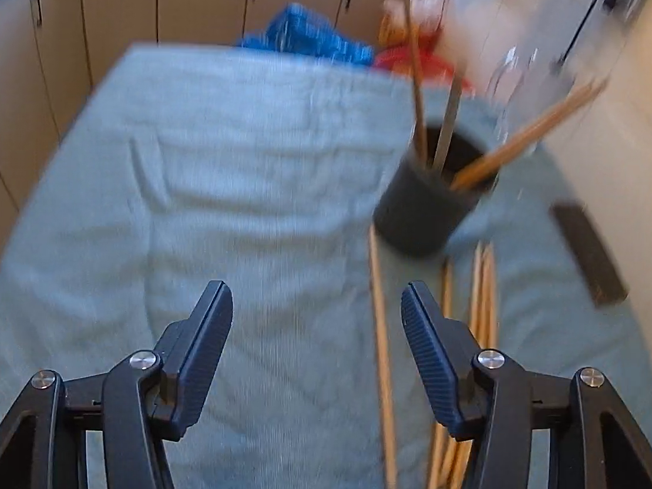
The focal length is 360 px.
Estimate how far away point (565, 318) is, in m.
0.30
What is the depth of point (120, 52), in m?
1.30
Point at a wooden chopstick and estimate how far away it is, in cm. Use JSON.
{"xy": [387, 419], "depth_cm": 21.1}
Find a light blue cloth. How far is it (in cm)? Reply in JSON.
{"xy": [240, 167], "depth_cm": 35.1}
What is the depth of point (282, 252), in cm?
29.5
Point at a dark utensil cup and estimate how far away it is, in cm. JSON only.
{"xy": [416, 215], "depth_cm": 28.3}
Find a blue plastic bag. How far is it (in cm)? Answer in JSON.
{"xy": [302, 32], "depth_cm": 82.7}
